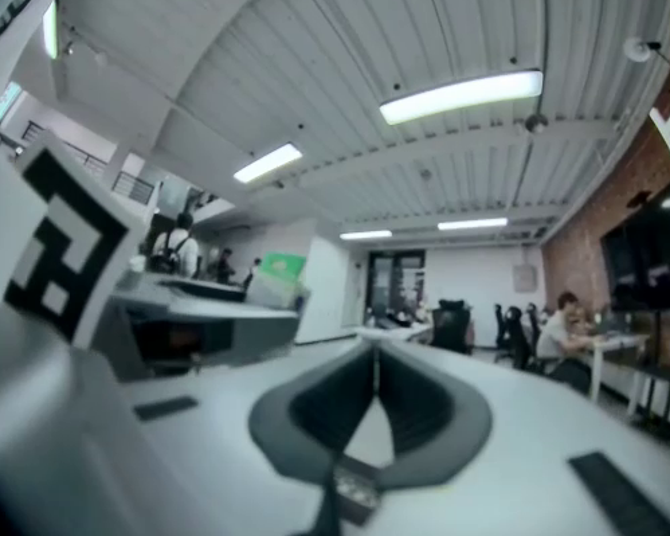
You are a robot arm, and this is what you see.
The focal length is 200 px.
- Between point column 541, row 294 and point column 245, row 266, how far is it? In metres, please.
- 7.51 metres
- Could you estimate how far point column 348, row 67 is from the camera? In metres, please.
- 1.22 metres
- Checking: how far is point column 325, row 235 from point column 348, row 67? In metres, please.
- 3.67 metres
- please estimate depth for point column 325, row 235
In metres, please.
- 4.77 metres
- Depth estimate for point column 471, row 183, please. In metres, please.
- 2.38 metres
